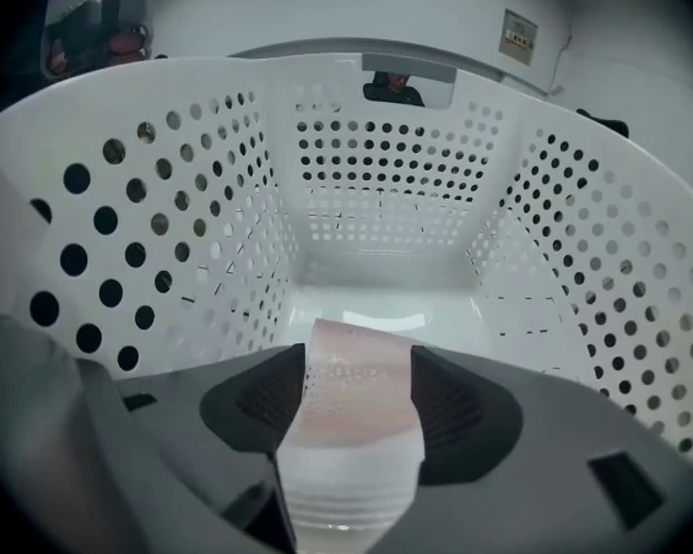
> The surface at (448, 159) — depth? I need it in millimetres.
148 mm
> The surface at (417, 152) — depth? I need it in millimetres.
149 mm
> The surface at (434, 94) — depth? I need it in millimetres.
1375 mm
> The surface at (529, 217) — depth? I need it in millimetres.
123 mm
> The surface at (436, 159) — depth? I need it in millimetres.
151 mm
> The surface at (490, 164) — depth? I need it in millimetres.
141 mm
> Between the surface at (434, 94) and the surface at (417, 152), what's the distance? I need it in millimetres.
2443 mm
